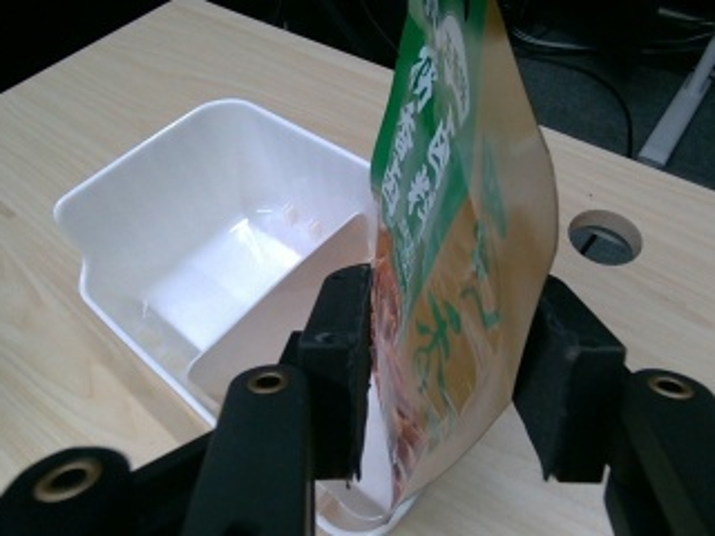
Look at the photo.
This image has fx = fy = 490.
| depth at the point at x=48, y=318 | 33.4 cm |
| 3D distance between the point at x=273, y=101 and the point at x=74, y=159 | 17.5 cm |
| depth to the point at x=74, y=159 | 42.5 cm |
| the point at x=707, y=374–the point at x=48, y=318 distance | 41.2 cm |
